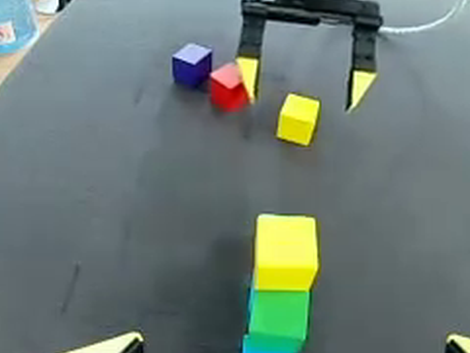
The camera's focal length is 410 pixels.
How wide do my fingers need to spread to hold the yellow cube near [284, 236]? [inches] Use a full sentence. The real width of the yellow cube near [284, 236] is roughly 1.2 in.
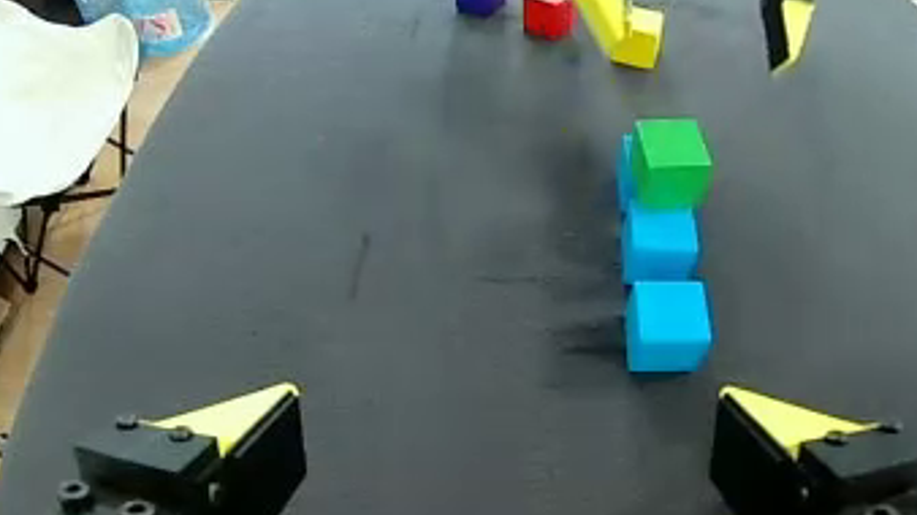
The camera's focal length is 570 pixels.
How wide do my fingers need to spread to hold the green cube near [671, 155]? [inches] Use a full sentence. The real width of the green cube near [671, 155] is roughly 1.4 in.
